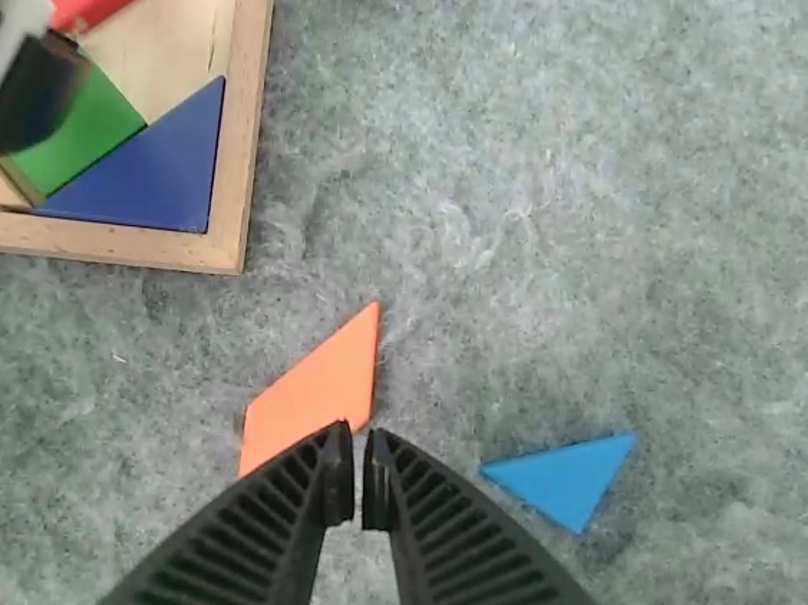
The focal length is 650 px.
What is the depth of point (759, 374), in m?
0.209
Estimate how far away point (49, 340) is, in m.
0.187
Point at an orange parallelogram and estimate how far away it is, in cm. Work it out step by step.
Pixel: (316, 387)
Edges: (239, 470), (377, 356)
Apparent size = sqrt((377 - 239)^2 + (470 - 356)^2) = 179 px
Physical size ≈ 5.0 cm
Depth = focal length * physical size / apparent size = 650 * 5.0 / 179 = 18.2 cm
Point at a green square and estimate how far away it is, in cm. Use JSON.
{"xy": [73, 134], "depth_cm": 18.3}
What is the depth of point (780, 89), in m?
0.222
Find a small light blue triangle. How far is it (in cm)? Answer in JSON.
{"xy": [564, 476], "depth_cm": 19.2}
